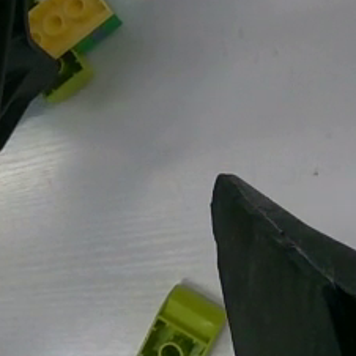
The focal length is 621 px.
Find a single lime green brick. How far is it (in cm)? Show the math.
Pixel: (178, 339)
Opposite edges: (152, 323), (211, 352)
Span in pixels = √((211 - 152)² + (352 - 323)²) = 66 px
True span ≈ 3.5 cm
Depth = focal length × true span / span in pixels = 621 × 3.5 / 66 = 32.9 cm
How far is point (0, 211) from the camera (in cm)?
39.8
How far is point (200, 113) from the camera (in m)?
0.359
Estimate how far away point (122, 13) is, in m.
0.385
